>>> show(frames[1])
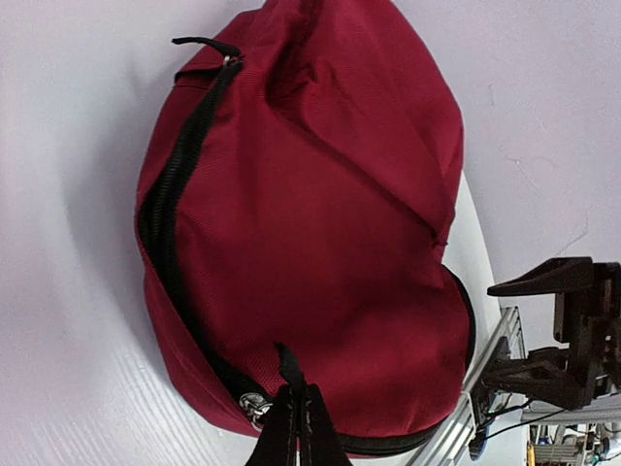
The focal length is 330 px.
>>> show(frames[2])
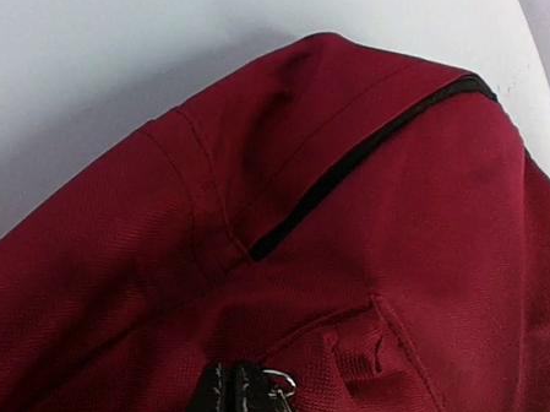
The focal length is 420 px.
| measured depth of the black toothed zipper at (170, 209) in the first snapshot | 0.137 meters |
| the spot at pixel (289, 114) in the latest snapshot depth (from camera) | 0.177 meters |
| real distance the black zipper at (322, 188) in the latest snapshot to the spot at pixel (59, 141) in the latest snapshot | 0.117 meters |
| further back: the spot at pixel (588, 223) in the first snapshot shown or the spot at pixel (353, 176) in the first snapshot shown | the spot at pixel (588, 223) in the first snapshot shown |
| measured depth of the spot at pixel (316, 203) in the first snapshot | 0.196 meters |
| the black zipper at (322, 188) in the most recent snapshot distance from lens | 0.164 meters |
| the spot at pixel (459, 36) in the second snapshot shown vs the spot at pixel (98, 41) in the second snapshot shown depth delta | 0.164 meters |
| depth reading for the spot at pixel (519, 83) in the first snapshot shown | 0.502 meters |
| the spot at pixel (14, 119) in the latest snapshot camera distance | 0.156 meters |
